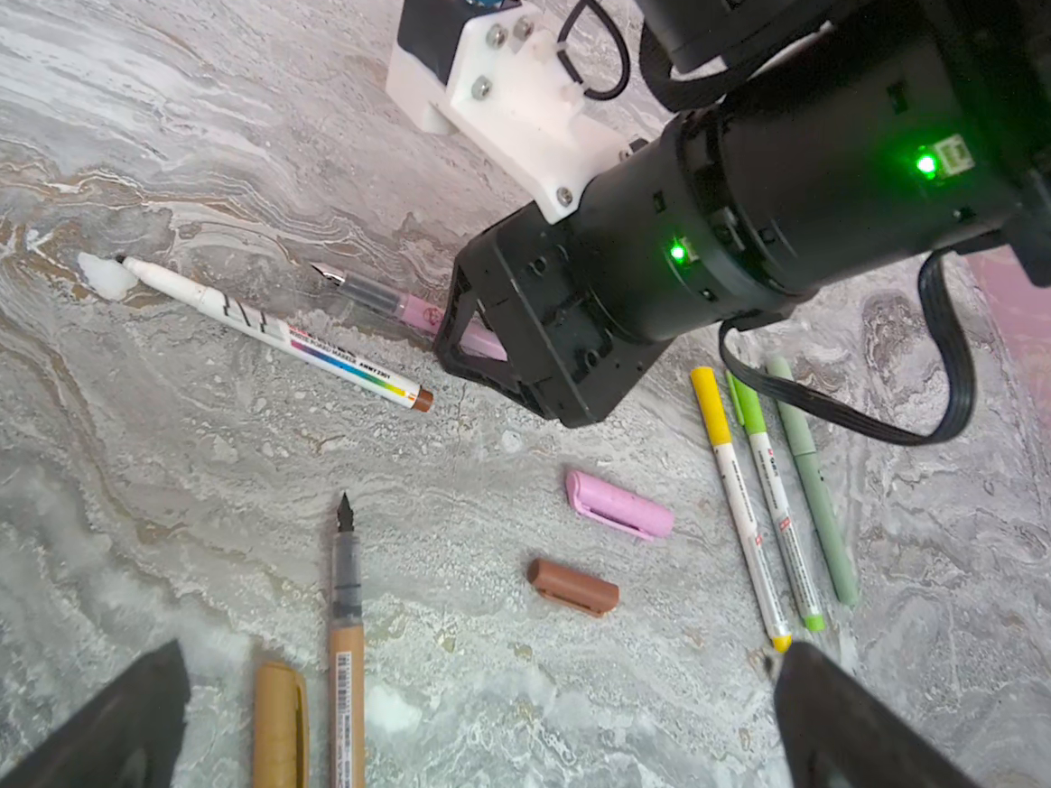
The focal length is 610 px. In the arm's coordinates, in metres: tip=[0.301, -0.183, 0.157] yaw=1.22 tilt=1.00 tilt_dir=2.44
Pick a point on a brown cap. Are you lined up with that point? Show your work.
Brown cap: pixel (572, 588)
Spot straight below the gripper: (282, 661)
Error right in the image ≈ 0.119 m
Error up in the image ≈ 0.024 m
Image right, in the arm's axes = (cos(yaw), sin(yaw)) = (cos(1.22), sin(1.22)) = (0.344, 0.939)
Image up, in the arm's axes = (-sin(yaw), cos(yaw)) = (-0.939, 0.344)
Move = error right · image right + error up · image up = 0.119 · (0.344, 0.939) + 0.024 · (-0.939, 0.344) = (0.018, 0.120) m
New position = tip + move = (0.301, -0.183) + (0.018, 0.120) = (0.319, -0.063) m
Distance to move = √(0.018² + 0.120²) = 0.121 m
Lined up (within 0.02 m)? 0.121 ≥ 0.02, so no
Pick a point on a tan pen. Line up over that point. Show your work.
Tan pen: pixel (346, 688)
Spot straight below the gripper: (282, 661)
Error right in the image ≈ 0.022 m
Error up in the image ≈ -0.008 m
Image right, in the arm's axes = (cos(yaw), sin(yaw)) = (cos(1.22), sin(1.22)) = (0.344, 0.939)
Image up, in the arm's axes = (-sin(yaw), cos(yaw)) = (-0.939, 0.344)
Move = error right · image right + error up · image up = 0.022 · (0.344, 0.939) + (-0.008) · (-0.939, 0.344) = (0.015, 0.018) m
New position = tip + move = (0.301, -0.183) + (0.015, 0.018) = (0.316, -0.165) m
Distance to move = √(0.015² + 0.018²) = 0.023 m
Lined up before the move (within 0.02 m)? 0.023 ≥ 0.02, so no
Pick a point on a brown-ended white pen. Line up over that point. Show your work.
Brown-ended white pen: pixel (276, 340)
Spot straight below the gripper: (282, 661)
Error right in the image ≈ -0.015 m
Error up in the image ≈ 0.111 m
Image right, in the arm's axes = (cos(yaw), sin(yaw)) = (cos(1.22), sin(1.22)) = (0.344, 0.939)
Image up, in the arm's axes = (-sin(yaw), cos(yaw)) = (-0.939, 0.344)
Move = error right · image right + error up · image up = -0.015 · (0.344, 0.939) + 0.111 · (-0.939, 0.344) = (-0.109, 0.024) m
New position = tip + move = (0.301, -0.183) + (-0.109, 0.024) = (0.192, -0.159) m
Distance to move = √((-0.109)² + 0.024²) = 0.112 m
Lined up before the move (within 0.02 m)? 0.112 ≥ 0.02, so no
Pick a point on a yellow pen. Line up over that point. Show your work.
Yellow pen: pixel (742, 509)
Spot straight below the gripper: (282, 661)
Error right in the image ≈ 0.234 m
Error up in the image ≈ 0.064 m
Image right, in the arm's axes = (cos(yaw), sin(yaw)) = (cos(1.22), sin(1.22)) = (0.344, 0.939)
Image up, in the arm's axes = (-sin(yaw), cos(yaw)) = (-0.939, 0.344)
Move = error right · image right + error up · image up = 0.234 · (0.344, 0.939) + 0.064 · (-0.939, 0.344) = (0.020, 0.242) m
New position = tip + move = (0.301, -0.183) + (0.020, 0.242) = (0.321, 0.059) m
Distance to move = √(0.020² + 0.242²) = 0.243 m
Lined up before the move (within 0.02 m)? 0.243 ≥ 0.02, so no
